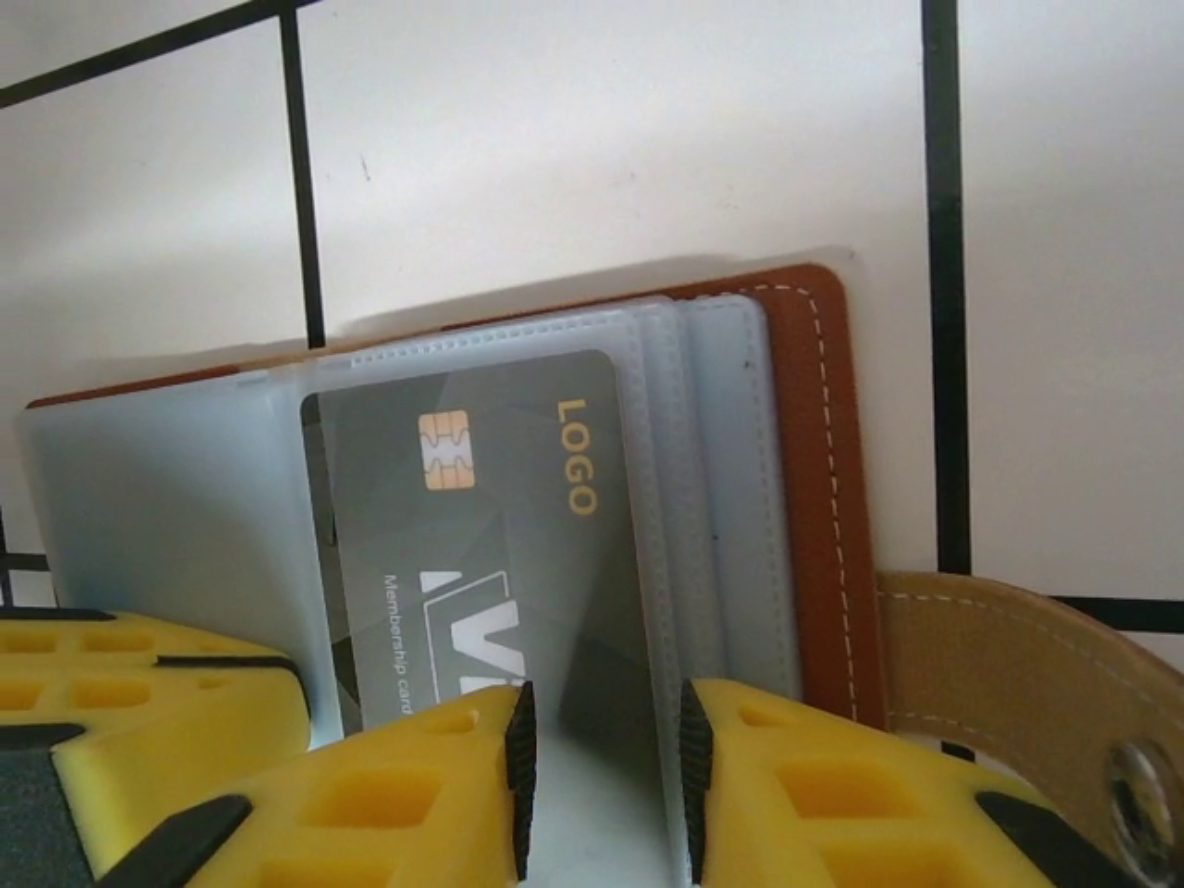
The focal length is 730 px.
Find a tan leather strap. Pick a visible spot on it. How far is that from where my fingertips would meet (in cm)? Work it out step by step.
Where the fingertips would meet: at (607, 721), depth ~ 9.3 cm
Tan leather strap: at (1001, 670), depth ~ 8.7 cm
Ahead = object depth - fingertip depth = 8.7 - 9.3 = -0.6 cm
Right of the fingertips ~ 4.7 cm
Down from the fingertips ~ -0.8 cm
Straight-line distance = sqrt(ahead**2 + right**2 + down**2) = sqrt((-0.6)**2 + 4.7**2 + (-0.8)**2) = 4.8 cm
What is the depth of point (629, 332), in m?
0.09
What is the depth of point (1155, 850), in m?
0.08
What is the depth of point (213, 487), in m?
0.12
